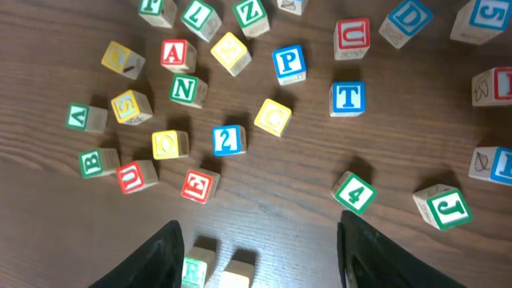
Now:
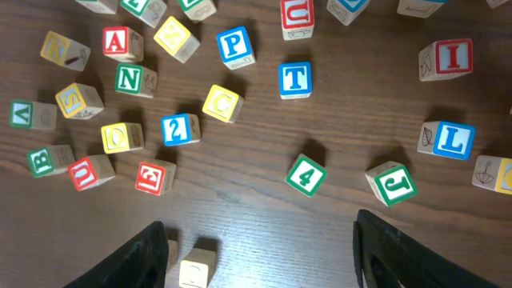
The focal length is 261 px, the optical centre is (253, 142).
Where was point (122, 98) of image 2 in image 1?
[172, 107]
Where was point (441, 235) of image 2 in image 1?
[494, 266]
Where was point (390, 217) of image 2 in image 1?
[438, 241]
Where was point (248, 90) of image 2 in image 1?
[297, 105]
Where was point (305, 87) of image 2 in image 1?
[358, 106]
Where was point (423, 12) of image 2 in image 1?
[478, 39]
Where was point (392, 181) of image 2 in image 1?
[445, 204]
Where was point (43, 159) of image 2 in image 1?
[93, 161]
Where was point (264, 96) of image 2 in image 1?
[312, 112]
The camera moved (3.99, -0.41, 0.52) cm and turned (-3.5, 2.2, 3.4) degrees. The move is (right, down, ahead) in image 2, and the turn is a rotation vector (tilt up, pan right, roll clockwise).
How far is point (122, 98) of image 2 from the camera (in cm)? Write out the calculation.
Same point in image 1: (172, 107)
Lens distortion: small
Corrected for the turn = (172, 107) rotated by (3.5, -2.2, -3.4) degrees = (158, 95)
Parallax in x = 158 - 122 = 36 px
Pixels from centre = 158 - 253 = -95 px
Depth = (focal length × move right - pixels from centre × move ahead) / parallax = (261 × 3.99 - (-95) × 0.52) / 36 = (1041.39 - (-49.4)) / 36 = 1090.79 / 36 = 30.3 cm
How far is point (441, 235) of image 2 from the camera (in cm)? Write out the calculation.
Same point in image 1: (494, 266)
Lens distortion: small
Corrected for the turn = (494, 266) rotated by (3.5, -2.2, -3.4) degrees = (477, 230)
Parallax in x = 477 - 441 = 36 px
Pixels from centre = 477 - 253 = 224 px
Depth = (focal length × move right - pixels from centre × move ahead) / parallax = (261 × 3.99 - 224 × 0.52) / 36 = (1041.39 - 116.48) / 36 = 924.91 / 36 = 25.7 cm
